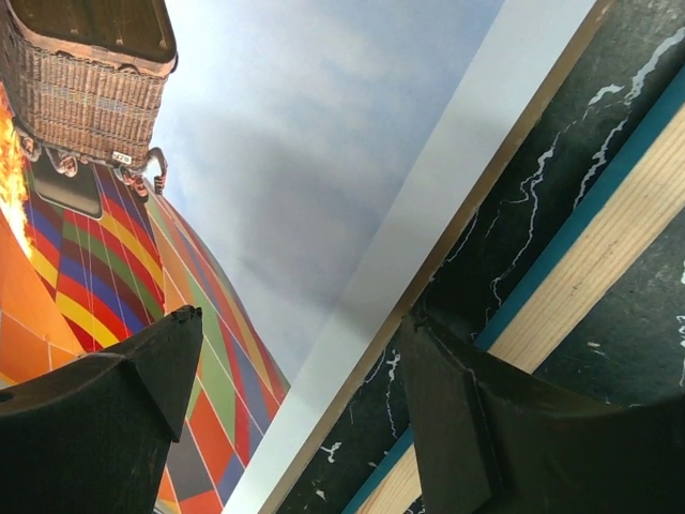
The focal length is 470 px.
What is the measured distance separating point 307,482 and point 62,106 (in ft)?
0.67

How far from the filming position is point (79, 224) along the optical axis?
7.98 inches

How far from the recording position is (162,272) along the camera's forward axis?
19.6 cm

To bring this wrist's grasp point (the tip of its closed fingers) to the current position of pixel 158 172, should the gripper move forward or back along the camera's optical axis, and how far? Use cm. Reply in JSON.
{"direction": "forward", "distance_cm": 2.6}

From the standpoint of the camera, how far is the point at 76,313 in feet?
0.76

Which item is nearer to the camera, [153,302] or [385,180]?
[385,180]

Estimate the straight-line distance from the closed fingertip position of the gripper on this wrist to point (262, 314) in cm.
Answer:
4.1

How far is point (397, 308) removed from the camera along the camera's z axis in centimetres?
16.3

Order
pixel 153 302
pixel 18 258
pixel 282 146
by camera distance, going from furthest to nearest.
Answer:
pixel 18 258 → pixel 153 302 → pixel 282 146

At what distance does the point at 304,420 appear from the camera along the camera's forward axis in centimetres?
20.2

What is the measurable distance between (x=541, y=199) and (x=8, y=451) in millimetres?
134

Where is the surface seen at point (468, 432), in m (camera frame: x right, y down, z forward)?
(0.022, 0.031, 0.083)

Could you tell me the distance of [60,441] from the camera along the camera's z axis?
0.214 ft

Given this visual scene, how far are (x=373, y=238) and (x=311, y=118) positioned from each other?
43mm

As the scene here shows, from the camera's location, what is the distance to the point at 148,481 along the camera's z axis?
0.10 meters

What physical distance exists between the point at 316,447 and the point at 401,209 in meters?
0.13

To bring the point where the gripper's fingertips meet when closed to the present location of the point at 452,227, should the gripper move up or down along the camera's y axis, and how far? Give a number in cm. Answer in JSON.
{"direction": "up", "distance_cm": 2.8}

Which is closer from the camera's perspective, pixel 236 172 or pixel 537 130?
pixel 537 130

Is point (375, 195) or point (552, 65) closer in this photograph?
point (552, 65)

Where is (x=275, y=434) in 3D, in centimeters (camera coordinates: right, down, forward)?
(-3.1, 8.2, 21.4)

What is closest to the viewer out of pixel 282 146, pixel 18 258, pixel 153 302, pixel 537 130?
pixel 537 130

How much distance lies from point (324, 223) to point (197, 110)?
5.9cm

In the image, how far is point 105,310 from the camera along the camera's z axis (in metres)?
0.22

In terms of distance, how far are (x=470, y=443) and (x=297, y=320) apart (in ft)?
0.35

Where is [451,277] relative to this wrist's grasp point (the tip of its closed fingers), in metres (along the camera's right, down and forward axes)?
(0.051, -0.012, 0.008)

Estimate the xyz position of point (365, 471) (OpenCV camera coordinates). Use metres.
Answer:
(0.010, 0.099, 0.213)

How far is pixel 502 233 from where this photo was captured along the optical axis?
0.14 meters
